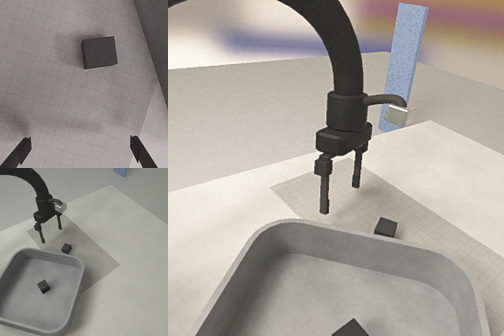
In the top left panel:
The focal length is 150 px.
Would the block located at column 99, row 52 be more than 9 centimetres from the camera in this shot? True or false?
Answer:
true
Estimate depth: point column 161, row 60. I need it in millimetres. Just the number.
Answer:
170
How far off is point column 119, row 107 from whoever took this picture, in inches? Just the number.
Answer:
7.4
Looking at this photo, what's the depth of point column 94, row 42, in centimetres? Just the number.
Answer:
15.6
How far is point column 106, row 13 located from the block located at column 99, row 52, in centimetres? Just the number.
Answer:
5.8
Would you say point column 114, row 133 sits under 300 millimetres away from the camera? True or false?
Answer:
true
